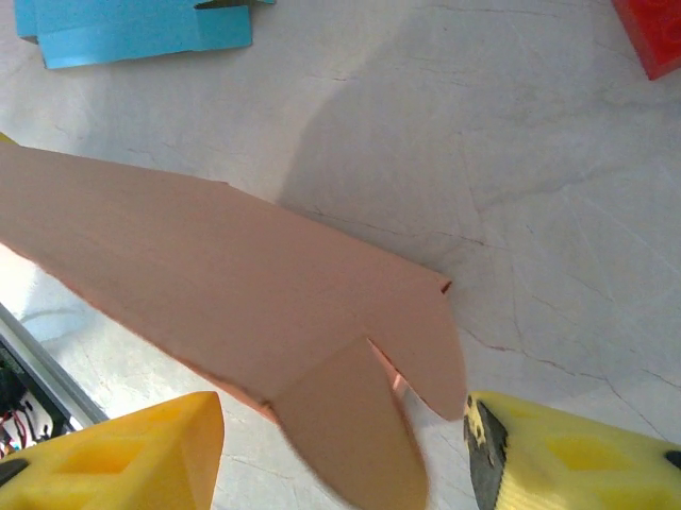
- what's the forward distance to the red block seen at (651, 32) from the fingertips along the gripper's pointing direction
(Unit: millimetres)
- 115 millimetres
- Is the red block seen at (651, 32) found on the right side of the jaws from the camera's view?
- yep
